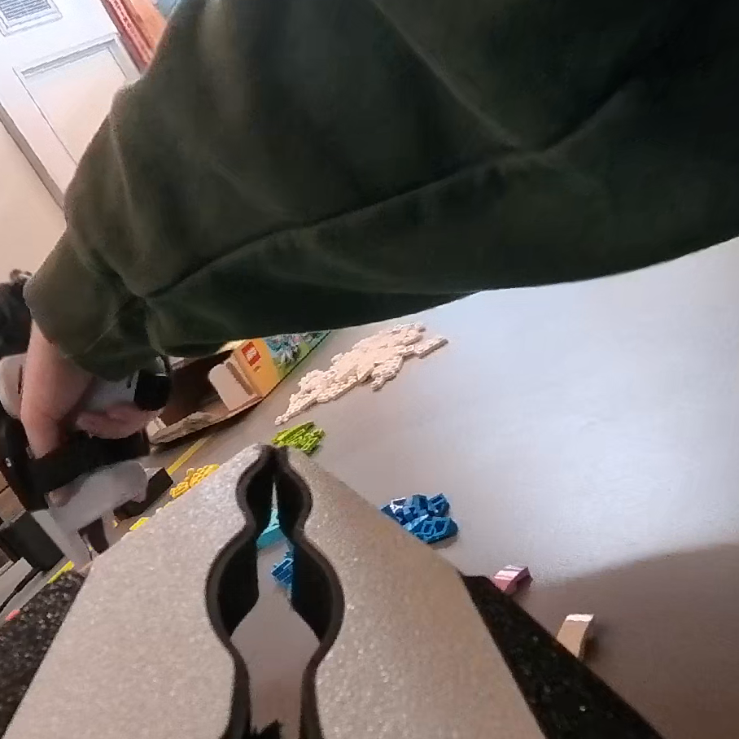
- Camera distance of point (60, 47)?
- Measured from the camera, point (60, 47) is 4848 mm away.
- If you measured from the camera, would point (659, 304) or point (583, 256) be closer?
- Of point (659, 304) and point (583, 256), the shallower in depth is point (583, 256).
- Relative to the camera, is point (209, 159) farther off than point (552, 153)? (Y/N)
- Y
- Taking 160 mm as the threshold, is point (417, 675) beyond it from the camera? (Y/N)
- N
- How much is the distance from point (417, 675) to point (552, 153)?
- The 3D distance between point (417, 675) and point (552, 153) comes to 151 mm.
